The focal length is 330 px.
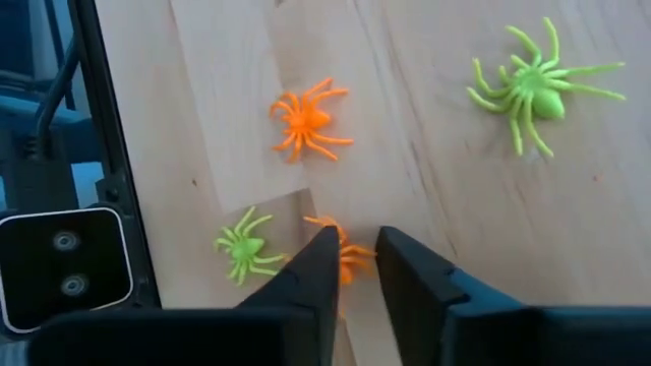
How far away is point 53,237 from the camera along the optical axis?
0.124 metres

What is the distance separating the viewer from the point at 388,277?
0.309ft

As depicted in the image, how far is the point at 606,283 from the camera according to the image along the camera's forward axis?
0.081 metres

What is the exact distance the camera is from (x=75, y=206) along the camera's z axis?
144 millimetres

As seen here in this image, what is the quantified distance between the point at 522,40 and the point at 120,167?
16.8 cm

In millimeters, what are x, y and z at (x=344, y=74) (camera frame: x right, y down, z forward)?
(4, -35, 107)

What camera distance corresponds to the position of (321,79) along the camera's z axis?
110 millimetres

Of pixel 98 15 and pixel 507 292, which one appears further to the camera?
pixel 98 15

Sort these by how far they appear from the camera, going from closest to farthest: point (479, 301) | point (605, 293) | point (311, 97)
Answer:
point (479, 301), point (605, 293), point (311, 97)

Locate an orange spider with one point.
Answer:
(346,256)

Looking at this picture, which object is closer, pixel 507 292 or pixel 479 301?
pixel 479 301

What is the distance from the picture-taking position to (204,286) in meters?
0.136

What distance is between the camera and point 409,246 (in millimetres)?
89

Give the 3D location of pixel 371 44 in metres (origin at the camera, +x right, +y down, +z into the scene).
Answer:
(0.012, -0.043, 0.102)

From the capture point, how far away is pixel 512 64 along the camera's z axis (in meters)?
0.087

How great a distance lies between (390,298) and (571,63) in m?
0.077

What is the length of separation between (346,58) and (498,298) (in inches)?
3.17

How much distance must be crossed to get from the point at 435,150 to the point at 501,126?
1.8 cm
